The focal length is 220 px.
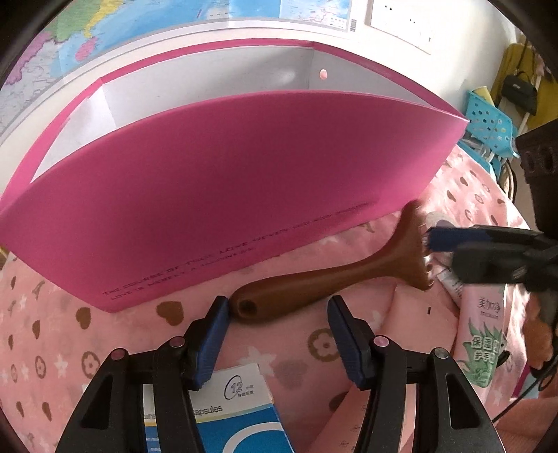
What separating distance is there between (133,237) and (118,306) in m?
0.071

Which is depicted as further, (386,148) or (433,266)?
(433,266)

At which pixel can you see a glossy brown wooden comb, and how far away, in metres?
[331, 275], 0.119 metres

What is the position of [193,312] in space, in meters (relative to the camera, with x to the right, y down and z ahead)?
(-0.053, 0.040, 0.118)

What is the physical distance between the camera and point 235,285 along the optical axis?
13.0cm

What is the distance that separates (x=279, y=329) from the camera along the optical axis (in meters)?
0.117

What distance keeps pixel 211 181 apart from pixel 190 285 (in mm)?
79

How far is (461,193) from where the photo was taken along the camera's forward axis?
0.681 feet

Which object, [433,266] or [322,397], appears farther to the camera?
[433,266]

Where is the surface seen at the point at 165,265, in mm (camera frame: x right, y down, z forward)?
(-57, 10, 96)

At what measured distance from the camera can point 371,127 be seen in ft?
0.247

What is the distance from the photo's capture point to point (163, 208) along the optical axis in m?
0.068

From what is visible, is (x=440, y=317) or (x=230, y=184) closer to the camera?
(x=230, y=184)

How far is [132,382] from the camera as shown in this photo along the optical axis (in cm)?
5.2

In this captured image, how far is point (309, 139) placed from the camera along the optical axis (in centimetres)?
7.1

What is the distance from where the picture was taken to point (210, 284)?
0.423 ft

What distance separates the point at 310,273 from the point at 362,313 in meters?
0.045

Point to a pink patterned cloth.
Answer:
(52,348)

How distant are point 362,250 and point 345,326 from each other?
0.076m
